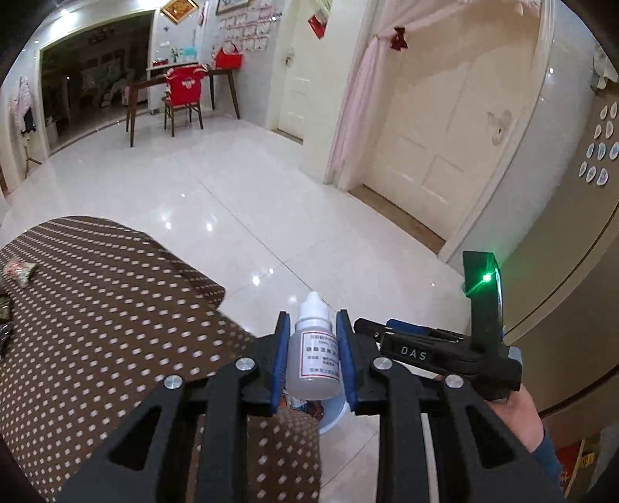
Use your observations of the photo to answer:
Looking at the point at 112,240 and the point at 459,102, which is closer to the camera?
the point at 112,240

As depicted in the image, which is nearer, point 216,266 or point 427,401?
point 427,401

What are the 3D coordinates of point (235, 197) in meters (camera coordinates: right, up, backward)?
(-0.494, 0.402, -1.464)

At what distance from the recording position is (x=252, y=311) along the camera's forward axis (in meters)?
0.95

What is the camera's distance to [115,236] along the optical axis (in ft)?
0.58

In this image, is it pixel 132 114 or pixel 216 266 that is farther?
pixel 132 114

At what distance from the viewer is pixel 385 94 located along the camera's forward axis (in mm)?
1259

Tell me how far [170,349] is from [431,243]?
168.0 cm

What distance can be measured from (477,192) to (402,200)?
1.932ft

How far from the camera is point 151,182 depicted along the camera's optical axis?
4.800ft

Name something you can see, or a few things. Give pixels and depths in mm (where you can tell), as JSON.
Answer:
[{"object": "desk", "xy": [115, 309]}, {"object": "blue bin", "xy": [335, 416], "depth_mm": 513}]

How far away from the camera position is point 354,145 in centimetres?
146.1

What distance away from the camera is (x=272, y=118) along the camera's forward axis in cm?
241.5

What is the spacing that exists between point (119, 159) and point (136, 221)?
129.0 cm

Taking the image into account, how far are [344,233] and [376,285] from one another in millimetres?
389

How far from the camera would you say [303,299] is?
1036mm

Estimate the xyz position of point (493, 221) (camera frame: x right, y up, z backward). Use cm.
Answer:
(103.9, 21.2, -106.1)

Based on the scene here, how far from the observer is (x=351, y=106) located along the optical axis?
1273 mm
